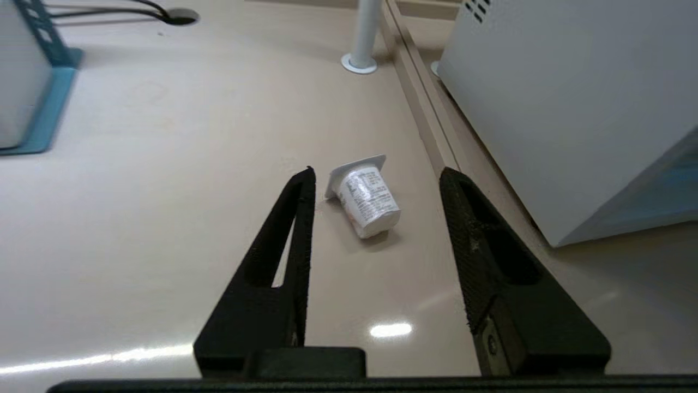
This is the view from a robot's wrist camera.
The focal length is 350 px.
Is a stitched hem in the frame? No
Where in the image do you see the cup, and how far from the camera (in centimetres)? (366, 200), 33.6 cm
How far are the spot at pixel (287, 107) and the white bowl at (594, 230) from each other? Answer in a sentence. I can't tell, because I don't see any white bowl.
